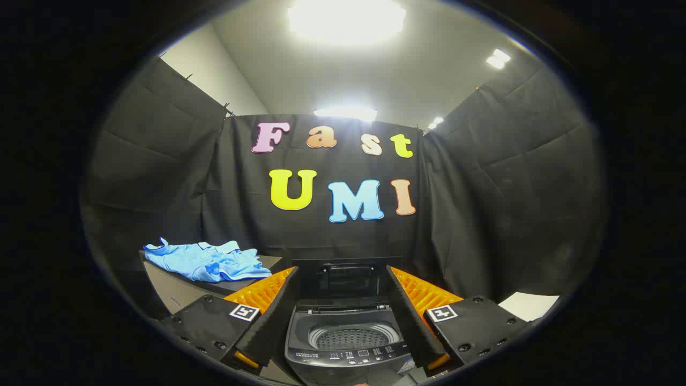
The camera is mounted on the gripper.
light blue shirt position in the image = (207, 261)
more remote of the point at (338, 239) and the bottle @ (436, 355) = Bottle not found.
